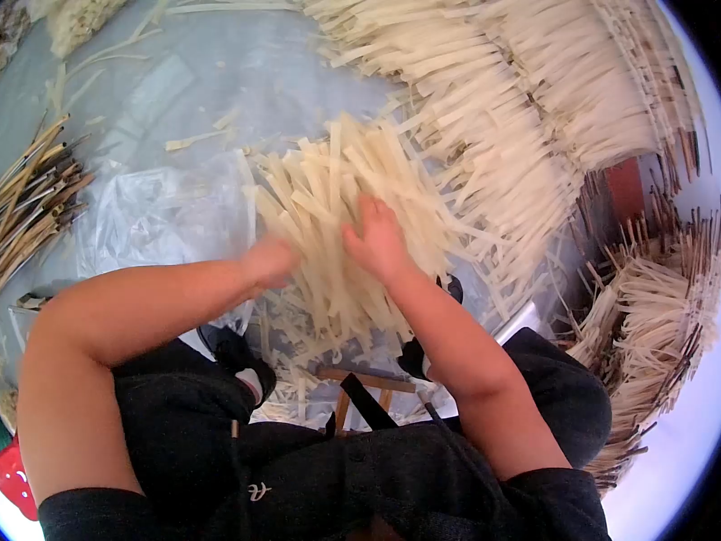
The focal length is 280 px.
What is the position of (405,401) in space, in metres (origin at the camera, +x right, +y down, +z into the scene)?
(0.131, 0.364, 0.706)

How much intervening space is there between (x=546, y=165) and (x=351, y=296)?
1.840 ft

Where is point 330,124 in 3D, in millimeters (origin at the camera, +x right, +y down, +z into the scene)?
(-46, -246, 420)

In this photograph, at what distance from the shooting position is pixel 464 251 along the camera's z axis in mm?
596

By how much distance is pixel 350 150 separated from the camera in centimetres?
42.4

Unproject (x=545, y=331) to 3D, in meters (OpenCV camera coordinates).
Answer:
(0.618, 0.201, 0.750)

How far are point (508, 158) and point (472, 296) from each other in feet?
1.132

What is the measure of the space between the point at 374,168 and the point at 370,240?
13.8 cm

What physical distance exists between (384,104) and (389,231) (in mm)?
289

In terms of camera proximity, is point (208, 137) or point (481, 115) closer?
point (208, 137)

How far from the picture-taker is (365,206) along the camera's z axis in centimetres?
42.7

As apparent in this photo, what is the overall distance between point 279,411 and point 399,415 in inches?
13.56

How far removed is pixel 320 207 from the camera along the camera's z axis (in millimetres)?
446

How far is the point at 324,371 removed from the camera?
1.964ft

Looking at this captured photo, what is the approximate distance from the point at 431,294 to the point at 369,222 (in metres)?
0.139

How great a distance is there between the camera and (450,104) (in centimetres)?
45.7

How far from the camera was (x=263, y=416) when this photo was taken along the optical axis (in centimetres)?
60.1

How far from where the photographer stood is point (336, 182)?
43.7 cm

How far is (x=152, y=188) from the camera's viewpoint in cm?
34.7
